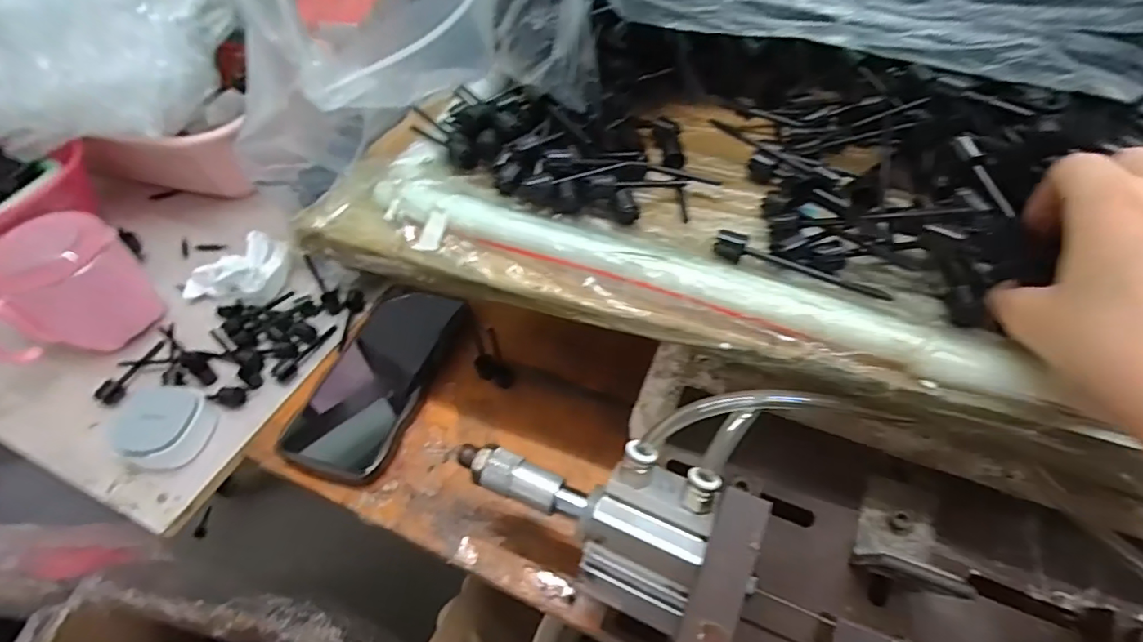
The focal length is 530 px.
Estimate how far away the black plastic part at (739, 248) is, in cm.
26.9
